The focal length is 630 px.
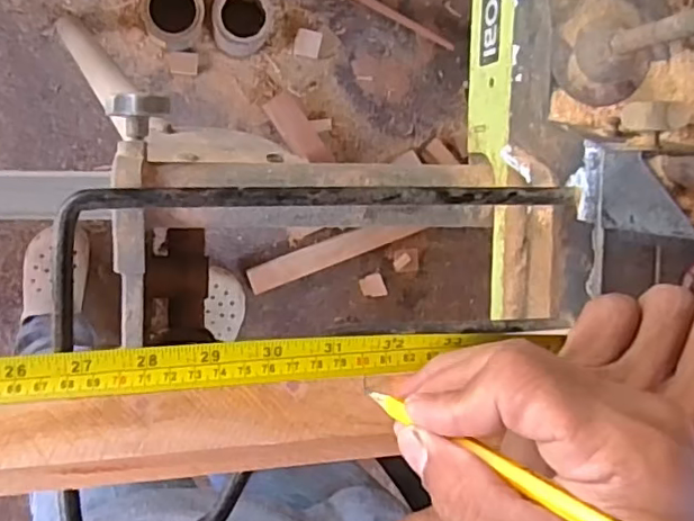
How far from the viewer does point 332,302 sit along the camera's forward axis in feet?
4.145

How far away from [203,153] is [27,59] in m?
0.756

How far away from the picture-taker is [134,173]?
0.375 m

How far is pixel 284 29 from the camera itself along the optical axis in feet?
3.720

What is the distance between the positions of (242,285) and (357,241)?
24.0 centimetres

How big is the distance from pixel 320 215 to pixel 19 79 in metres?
0.865

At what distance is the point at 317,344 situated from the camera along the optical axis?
0.865ft

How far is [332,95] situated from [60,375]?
101.8cm

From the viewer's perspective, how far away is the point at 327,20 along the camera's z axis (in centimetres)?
116.8

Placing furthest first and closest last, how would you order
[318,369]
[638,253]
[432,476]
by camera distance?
1. [638,253]
2. [318,369]
3. [432,476]

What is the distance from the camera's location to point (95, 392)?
24.2 cm

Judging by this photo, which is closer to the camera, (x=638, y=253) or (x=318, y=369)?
(x=318, y=369)

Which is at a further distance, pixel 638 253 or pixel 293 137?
pixel 293 137

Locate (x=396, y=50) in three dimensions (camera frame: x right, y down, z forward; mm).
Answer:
(93, -404, 1205)

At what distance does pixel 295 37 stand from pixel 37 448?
3.355 feet

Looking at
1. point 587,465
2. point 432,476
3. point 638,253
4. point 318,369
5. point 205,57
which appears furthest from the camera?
point 205,57

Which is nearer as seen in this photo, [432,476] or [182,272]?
[432,476]

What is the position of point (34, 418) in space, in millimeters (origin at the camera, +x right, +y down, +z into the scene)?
(-120, 60, 236)

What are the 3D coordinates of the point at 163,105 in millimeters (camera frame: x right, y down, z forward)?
(-115, -97, 381)

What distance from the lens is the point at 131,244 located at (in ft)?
1.250

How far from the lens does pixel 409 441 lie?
23.7 cm

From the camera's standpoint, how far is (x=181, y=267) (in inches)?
18.18

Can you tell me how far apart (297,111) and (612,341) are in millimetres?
963
